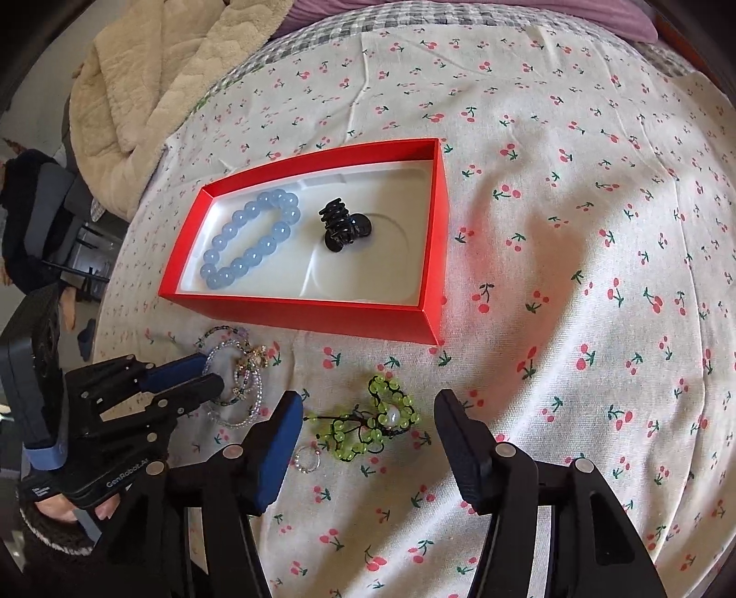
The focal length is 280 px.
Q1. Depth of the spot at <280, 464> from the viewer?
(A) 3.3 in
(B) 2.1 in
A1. (A)

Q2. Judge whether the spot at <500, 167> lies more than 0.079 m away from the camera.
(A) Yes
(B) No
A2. (A)

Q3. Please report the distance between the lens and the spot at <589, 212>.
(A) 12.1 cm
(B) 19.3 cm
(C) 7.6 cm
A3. (A)

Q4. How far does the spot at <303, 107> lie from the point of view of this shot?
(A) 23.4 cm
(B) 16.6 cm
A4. (A)

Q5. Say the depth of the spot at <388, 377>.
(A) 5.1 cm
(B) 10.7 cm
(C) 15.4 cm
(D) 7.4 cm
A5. (C)

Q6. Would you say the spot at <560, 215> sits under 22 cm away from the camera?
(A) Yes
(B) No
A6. (A)

